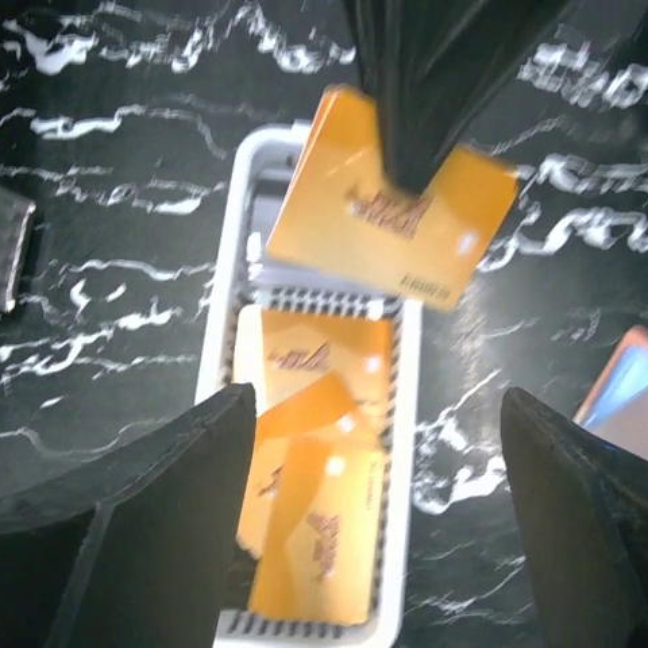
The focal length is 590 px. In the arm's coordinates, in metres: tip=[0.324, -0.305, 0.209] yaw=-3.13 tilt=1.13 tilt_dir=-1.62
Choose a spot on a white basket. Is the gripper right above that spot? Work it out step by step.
White basket: at (273, 145)
Spot straight below the gripper: (340, 439)
Error right in the image ~ -0.041 m
Error up in the image ~ 0.161 m
Image right, in the arm's axes = (cos(yaw), sin(yaw)) = (cos(-3.13), sin(-3.13)) = (-1.000, -0.012)
Image up, in the arm's axes = (-sin(yaw), cos(yaw)) = (0.012, -1.000)
Move = error right * image right + error up * image up = -0.041 * (-1.000, -0.012) + 0.161 * (0.012, -1.000) = (0.043, -0.161) m
New position = tip + move = (0.324, -0.305) + (0.043, -0.161) = (0.367, -0.466) m
Length of the move = sqrt(0.043**2 + (-0.161)**2) = 0.167 m
Lined up (within 0.02 m)? 0.167 >= 0.02, so no
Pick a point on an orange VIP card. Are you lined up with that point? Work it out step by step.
Orange VIP card: at (388, 239)
Spot straight below the gripper: (340, 439)
Error right in the image ~ 0.009 m
Error up in the image ~ 0.060 m
Image right, in the arm's axes = (cos(yaw), sin(yaw)) = (cos(-3.13), sin(-3.13)) = (-1.000, -0.012)
Image up, in the arm's axes = (-sin(yaw), cos(yaw)) = (0.012, -1.000)
Move = error right * image right + error up * image up = 0.009 * (-1.000, -0.012) + 0.060 * (0.012, -1.000) = (-0.008, -0.060) m
New position = tip + move = (0.324, -0.305) + (-0.008, -0.060) = (0.316, -0.365) m
Length of the move = sqrt((-0.008)**2 + (-0.060)**2) = 0.061 m
Lined up (within 0.02 m)? 0.061 >= 0.02, so no
